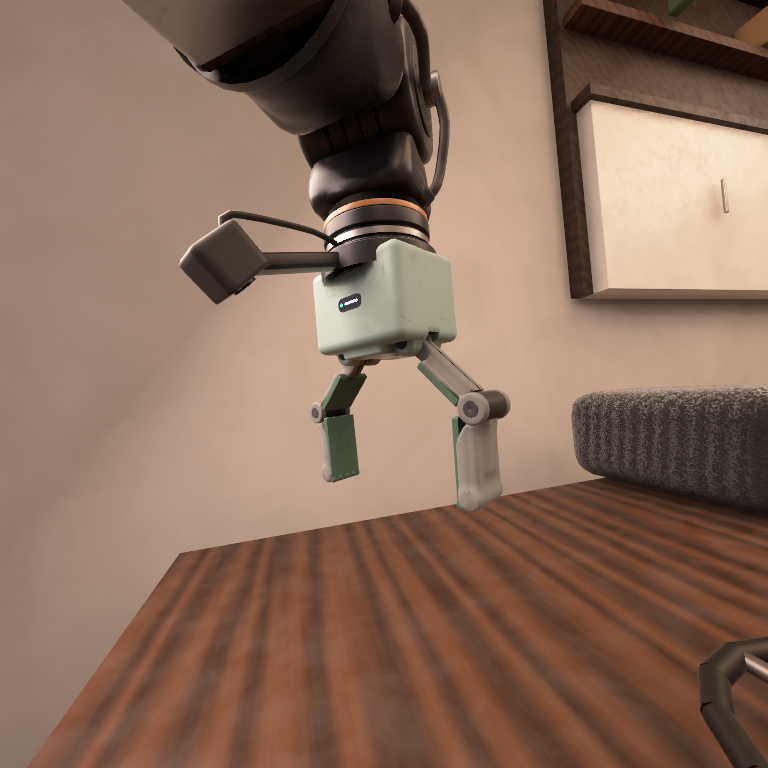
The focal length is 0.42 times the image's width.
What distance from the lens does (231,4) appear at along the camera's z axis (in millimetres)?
105

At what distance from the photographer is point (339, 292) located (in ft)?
0.64

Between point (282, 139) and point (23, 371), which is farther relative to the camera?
point (282, 139)

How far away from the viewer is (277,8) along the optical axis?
0.11 meters

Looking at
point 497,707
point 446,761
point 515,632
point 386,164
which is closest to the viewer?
point 386,164

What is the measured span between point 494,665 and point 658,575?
27.5 cm

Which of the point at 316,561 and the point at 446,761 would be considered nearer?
the point at 446,761

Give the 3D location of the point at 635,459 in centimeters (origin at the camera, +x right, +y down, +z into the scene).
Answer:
(54.5, 16.4, 74.7)

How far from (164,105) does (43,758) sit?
1.27 m

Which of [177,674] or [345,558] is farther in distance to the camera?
[345,558]

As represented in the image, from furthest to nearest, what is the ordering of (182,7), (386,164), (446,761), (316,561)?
1. (316,561)
2. (446,761)
3. (386,164)
4. (182,7)

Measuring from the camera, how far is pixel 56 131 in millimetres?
854

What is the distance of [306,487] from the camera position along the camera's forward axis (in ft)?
3.19

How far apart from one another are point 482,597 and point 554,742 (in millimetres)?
175

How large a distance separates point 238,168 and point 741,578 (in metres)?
1.31

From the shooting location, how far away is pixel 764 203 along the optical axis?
139.2 centimetres

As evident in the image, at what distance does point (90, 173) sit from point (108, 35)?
1.235 feet

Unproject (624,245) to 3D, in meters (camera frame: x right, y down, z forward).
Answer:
(0.823, -0.474, 1.179)

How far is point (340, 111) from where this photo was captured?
157 millimetres

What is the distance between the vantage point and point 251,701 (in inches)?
11.70

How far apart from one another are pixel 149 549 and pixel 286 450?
40.2cm

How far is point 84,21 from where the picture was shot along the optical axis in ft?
2.90

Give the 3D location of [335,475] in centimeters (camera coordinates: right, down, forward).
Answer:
(-3.3, 6.2, 23.3)
